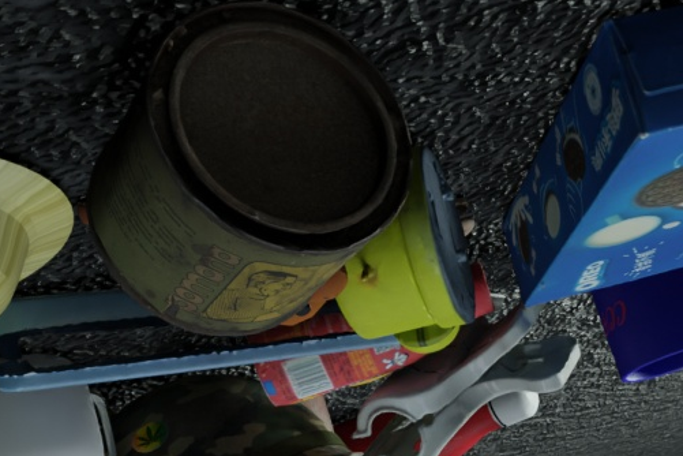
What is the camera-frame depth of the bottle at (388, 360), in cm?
71.5
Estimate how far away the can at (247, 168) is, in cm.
42.2
